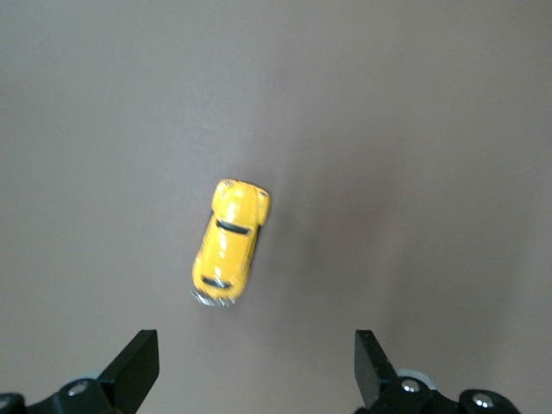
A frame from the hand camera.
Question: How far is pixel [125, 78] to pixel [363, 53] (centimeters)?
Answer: 21.3 cm

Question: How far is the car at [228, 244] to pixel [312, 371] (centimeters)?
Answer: 15.7 cm

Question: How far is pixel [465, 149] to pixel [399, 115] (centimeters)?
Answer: 7.2 cm

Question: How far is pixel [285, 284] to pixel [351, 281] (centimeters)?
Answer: 6.4 cm

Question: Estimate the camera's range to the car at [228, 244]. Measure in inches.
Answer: 10.9 in

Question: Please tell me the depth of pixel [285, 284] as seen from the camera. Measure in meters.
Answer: 0.316 m

